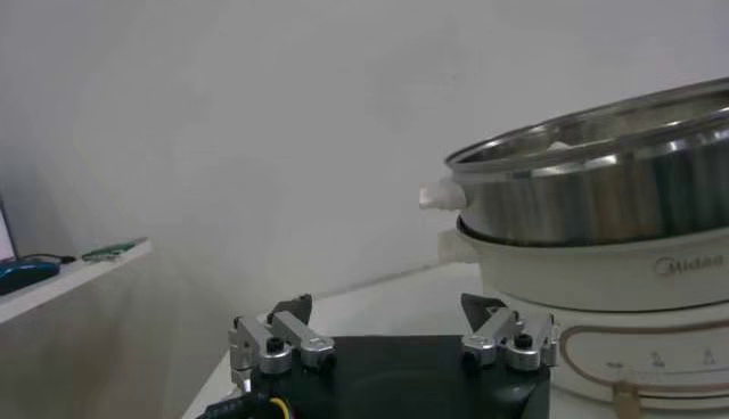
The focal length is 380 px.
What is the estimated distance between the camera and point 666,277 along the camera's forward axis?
254 mm

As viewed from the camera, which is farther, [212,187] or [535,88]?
[212,187]

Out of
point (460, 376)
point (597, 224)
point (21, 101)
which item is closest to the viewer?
point (460, 376)

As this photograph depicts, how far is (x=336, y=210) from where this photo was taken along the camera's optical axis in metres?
0.71

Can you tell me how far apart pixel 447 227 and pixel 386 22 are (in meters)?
0.38

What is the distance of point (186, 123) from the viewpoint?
0.69 m

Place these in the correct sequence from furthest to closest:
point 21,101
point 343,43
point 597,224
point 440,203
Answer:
point 21,101, point 343,43, point 440,203, point 597,224

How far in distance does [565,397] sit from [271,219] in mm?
553

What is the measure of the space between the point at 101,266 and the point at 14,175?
1.331 feet

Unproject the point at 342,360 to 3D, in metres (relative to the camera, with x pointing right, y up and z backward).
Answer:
(-0.011, -0.064, -0.162)

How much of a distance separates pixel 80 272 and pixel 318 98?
44.7cm

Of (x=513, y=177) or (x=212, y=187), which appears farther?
(x=212, y=187)

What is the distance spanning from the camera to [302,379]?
0.15 meters

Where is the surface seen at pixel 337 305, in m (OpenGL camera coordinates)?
(-0.055, -0.167, -0.674)

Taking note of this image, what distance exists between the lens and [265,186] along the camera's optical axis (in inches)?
27.80

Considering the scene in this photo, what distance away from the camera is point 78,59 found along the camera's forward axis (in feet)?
2.22

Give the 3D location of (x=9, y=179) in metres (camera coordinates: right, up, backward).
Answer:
(-0.703, 0.066, -0.727)

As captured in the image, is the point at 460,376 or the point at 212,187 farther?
the point at 212,187

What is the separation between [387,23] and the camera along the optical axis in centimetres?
63.7

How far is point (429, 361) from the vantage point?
6.11 inches

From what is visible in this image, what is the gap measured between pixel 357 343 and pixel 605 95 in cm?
68.6

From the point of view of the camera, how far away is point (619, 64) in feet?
2.08

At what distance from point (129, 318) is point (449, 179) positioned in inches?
29.31
